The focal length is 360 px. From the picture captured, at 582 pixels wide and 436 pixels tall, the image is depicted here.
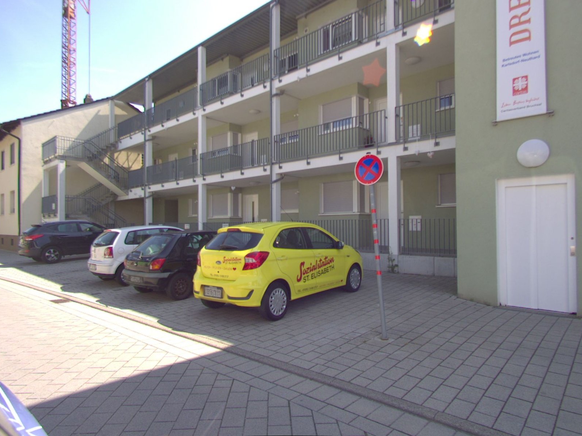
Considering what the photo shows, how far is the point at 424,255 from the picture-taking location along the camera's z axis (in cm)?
1019

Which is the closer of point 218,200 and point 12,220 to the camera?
point 218,200

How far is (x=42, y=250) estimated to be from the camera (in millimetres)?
14192

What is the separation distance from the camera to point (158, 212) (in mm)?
23620

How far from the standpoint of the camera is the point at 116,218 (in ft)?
78.8

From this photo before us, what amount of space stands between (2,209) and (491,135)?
2916cm

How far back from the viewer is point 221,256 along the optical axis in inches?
227

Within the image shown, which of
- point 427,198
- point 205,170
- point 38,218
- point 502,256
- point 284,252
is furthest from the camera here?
point 38,218

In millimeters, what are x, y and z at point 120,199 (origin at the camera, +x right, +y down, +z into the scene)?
(-10256, -1094, 21918)

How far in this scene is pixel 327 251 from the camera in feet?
22.4

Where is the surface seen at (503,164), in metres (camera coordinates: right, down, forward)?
(3.77, -0.93, 6.41)

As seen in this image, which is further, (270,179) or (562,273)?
(270,179)

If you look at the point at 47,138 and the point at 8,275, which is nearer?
the point at 8,275

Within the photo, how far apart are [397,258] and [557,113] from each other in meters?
5.05

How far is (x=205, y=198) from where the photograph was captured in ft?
53.9

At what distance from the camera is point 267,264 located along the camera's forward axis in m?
5.57

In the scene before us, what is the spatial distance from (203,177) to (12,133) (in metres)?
13.7

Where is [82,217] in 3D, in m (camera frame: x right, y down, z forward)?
(-11.99, -0.04, 20.93)

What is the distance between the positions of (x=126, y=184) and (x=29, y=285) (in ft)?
50.1

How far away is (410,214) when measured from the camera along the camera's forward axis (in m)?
12.0

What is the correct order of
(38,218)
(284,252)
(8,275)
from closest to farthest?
(284,252) → (8,275) → (38,218)

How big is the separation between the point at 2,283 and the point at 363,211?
11.6m

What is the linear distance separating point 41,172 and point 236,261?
68.3 ft
